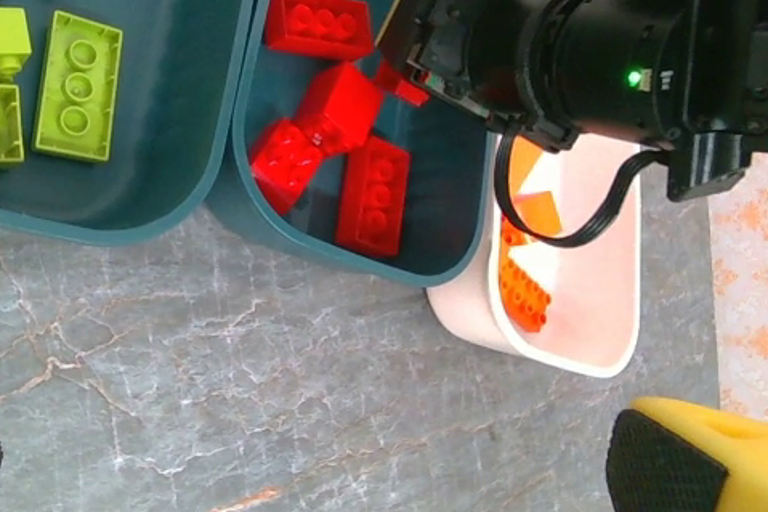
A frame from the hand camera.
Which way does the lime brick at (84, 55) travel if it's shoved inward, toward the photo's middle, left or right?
right
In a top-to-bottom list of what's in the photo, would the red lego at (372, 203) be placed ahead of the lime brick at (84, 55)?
no
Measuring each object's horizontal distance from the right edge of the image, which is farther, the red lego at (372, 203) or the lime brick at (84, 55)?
the lime brick
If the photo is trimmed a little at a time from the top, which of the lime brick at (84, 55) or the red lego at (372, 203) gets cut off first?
the lime brick
